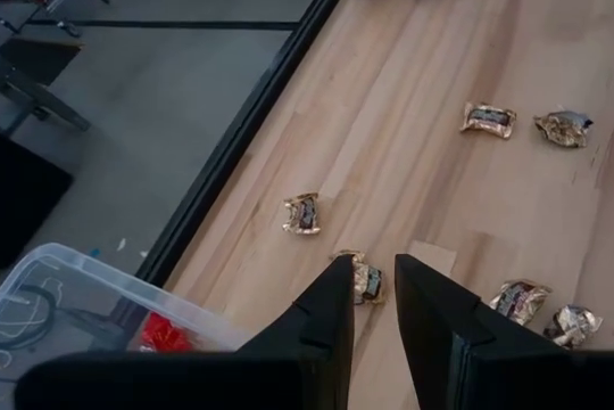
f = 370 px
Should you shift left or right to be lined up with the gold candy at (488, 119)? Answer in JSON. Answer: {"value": "right"}
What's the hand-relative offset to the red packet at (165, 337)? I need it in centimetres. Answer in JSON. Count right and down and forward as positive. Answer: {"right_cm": -17.9, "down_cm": 18.7, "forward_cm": 19.8}
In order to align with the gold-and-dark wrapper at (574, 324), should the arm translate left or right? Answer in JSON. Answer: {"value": "right"}
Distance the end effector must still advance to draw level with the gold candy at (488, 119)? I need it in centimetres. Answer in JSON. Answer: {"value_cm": 27.8}
